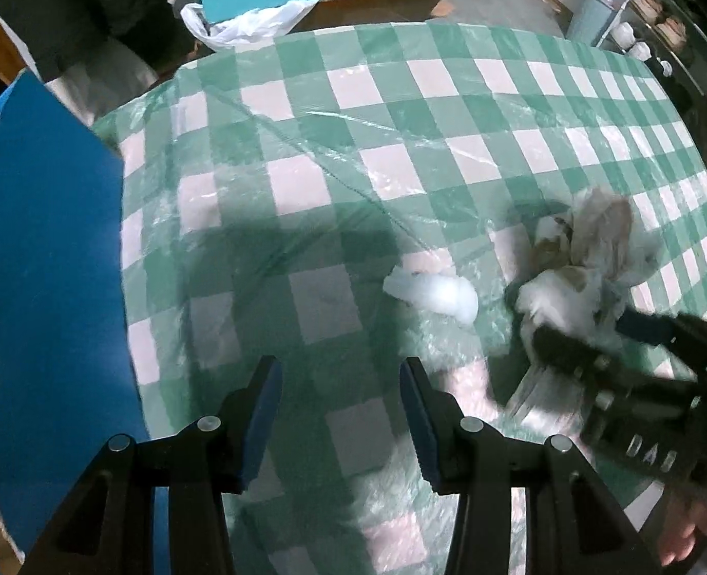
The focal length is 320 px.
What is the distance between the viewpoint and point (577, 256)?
141mm

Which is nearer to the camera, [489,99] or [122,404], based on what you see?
[122,404]

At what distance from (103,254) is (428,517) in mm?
229

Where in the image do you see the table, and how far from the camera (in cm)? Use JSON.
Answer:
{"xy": [392, 115], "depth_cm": 17.9}

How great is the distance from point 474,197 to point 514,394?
11.6 cm

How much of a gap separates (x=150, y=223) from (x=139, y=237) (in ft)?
0.036

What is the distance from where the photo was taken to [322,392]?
14.3 cm

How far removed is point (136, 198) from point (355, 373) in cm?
16.7

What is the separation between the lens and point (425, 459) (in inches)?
2.99

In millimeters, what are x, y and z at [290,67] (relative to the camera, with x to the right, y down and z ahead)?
(-41, -148, 172)

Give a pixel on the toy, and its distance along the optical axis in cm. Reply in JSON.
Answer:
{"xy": [592, 243], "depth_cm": 13.3}

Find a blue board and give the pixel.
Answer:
(42, 270)

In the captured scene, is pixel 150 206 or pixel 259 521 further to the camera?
pixel 150 206

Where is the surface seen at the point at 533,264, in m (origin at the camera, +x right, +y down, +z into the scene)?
(0.112, -0.014, 0.172)

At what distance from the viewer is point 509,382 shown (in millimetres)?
157

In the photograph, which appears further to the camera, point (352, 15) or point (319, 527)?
point (352, 15)

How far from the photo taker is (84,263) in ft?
0.376

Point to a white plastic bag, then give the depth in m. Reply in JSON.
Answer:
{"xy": [248, 22], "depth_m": 0.262}

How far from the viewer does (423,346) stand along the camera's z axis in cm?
15.7

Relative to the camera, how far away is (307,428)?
137mm

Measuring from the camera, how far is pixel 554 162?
0.614ft
